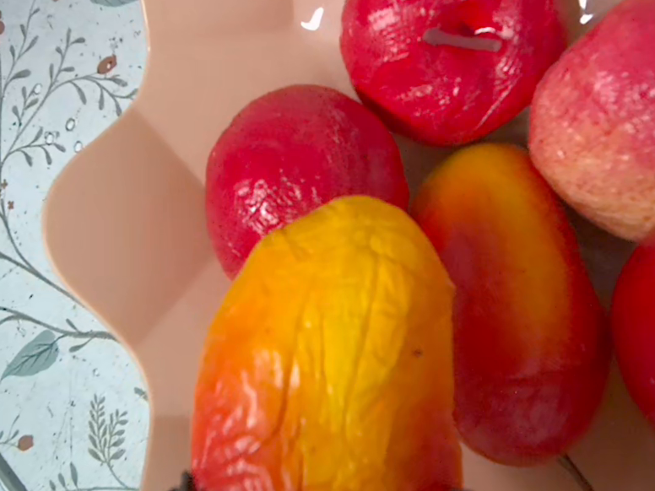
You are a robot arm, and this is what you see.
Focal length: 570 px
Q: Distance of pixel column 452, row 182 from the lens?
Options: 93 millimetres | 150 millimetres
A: 150 millimetres
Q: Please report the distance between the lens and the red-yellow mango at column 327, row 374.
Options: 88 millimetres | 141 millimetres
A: 88 millimetres
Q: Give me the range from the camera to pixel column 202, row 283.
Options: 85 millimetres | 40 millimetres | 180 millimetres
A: 180 millimetres
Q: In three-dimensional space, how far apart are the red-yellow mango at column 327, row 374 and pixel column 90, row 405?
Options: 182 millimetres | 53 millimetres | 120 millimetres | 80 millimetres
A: 182 millimetres
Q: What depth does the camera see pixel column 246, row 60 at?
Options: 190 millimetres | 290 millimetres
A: 190 millimetres
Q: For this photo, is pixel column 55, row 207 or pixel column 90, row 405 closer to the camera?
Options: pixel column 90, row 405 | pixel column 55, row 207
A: pixel column 55, row 207
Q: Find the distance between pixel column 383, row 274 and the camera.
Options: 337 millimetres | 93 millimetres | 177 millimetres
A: 93 millimetres
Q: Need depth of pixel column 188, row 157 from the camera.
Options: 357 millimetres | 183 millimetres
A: 183 millimetres
